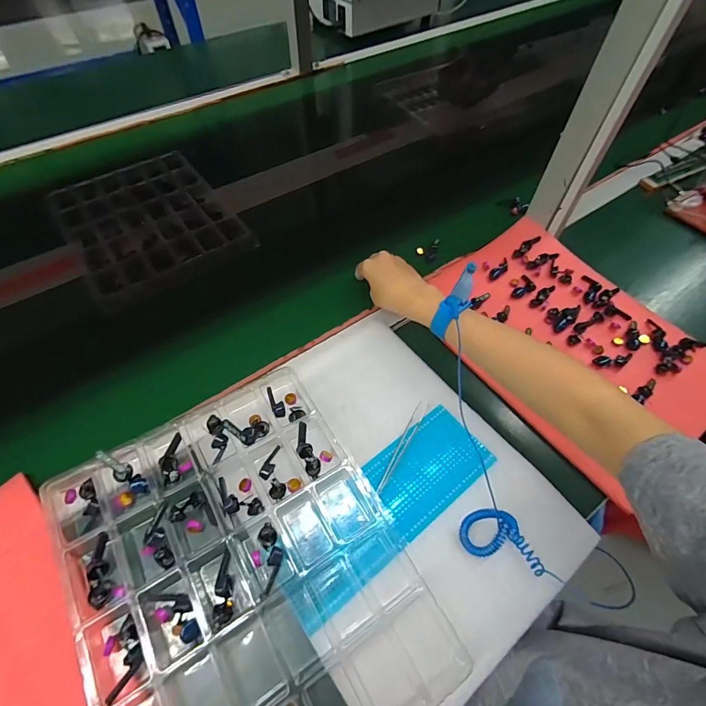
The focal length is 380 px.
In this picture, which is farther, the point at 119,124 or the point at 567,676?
the point at 119,124

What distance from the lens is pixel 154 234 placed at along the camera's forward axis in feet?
1.93

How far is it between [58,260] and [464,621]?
27.55 inches

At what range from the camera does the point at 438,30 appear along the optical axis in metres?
1.14

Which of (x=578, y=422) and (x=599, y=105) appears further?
(x=599, y=105)

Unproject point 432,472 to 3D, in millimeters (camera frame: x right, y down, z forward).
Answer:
(84, 126, 402)

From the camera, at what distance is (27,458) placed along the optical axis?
29.67 inches

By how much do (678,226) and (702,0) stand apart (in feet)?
3.99

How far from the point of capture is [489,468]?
1.335ft

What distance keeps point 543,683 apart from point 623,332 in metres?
0.40

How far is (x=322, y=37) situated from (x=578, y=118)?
37.42 inches

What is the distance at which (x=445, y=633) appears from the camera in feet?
0.95

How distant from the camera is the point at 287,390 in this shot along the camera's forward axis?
1.284ft

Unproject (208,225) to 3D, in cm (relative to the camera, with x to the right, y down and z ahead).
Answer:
(-22.7, -19.9, 59.7)

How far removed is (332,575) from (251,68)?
2.54 meters

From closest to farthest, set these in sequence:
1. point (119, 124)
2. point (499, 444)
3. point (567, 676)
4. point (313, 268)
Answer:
point (567, 676), point (499, 444), point (313, 268), point (119, 124)

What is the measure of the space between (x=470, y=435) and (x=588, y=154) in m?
0.39

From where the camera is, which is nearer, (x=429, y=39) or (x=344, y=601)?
(x=344, y=601)

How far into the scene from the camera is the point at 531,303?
20.67 inches

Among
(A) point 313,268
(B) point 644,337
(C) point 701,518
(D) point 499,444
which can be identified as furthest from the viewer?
(A) point 313,268

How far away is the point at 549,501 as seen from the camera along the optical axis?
384 mm

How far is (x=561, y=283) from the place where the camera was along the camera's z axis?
550mm

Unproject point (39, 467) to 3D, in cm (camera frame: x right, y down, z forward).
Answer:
(-63.1, 23.1, 77.0)
